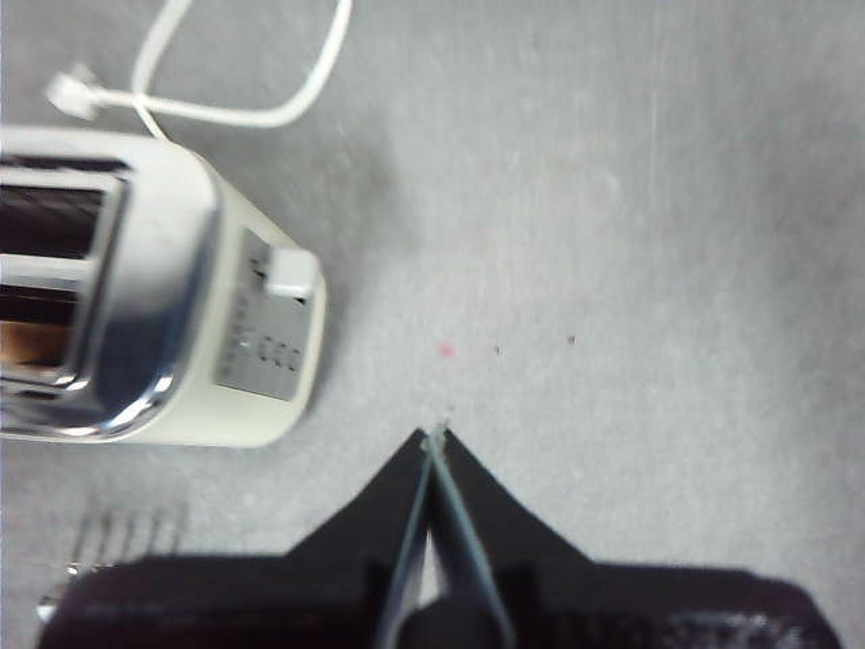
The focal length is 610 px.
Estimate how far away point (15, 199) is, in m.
0.31
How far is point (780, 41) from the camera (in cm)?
44.9
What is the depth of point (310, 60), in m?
0.51
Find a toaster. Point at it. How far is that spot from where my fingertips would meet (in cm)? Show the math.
Where the fingertips would meet: at (442, 440), depth ≈ 13.4 cm
Toaster: at (164, 310), depth ≈ 27.9 cm
Forward = object depth − fingertip depth = 27.9 − 13.4 = 14.5 cm
Right of the fingertips ≈ -12.7 cm
Down from the fingertips ≈ -3.2 cm
Distance = √(forward² + right² + down²) = √(14.5² + (-12.7)² + (-3.2)²) = 19.5 cm
